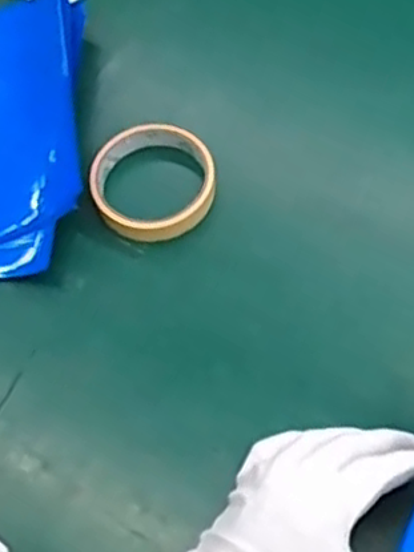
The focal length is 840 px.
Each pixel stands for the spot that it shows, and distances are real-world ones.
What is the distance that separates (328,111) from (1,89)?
0.785ft

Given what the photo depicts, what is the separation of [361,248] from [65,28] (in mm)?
273

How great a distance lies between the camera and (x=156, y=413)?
1.712 ft

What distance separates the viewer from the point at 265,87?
25.14 inches

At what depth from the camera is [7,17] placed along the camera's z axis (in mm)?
601

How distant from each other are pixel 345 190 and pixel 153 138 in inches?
5.59

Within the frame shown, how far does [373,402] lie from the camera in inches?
20.39

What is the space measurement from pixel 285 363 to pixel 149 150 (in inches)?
7.26

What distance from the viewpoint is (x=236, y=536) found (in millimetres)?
431

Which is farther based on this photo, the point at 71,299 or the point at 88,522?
the point at 71,299

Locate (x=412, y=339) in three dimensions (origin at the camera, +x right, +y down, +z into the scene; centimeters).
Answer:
(12.7, 3.9, 52.6)

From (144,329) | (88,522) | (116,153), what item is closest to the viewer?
(88,522)

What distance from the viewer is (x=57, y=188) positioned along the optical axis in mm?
597

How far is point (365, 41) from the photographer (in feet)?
2.128

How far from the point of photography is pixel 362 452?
1.474 ft

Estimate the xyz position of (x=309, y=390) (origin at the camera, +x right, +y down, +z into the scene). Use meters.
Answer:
(0.064, 0.070, 0.527)

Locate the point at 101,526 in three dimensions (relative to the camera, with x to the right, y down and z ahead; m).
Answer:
(-0.060, 0.142, 0.493)

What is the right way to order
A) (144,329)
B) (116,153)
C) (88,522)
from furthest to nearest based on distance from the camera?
(116,153), (144,329), (88,522)

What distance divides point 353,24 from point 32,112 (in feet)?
0.860

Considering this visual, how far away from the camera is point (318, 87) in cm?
63.6

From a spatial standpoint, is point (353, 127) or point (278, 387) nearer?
point (278, 387)

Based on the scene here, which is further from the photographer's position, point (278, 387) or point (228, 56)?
point (228, 56)

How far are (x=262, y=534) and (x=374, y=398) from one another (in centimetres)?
13.2
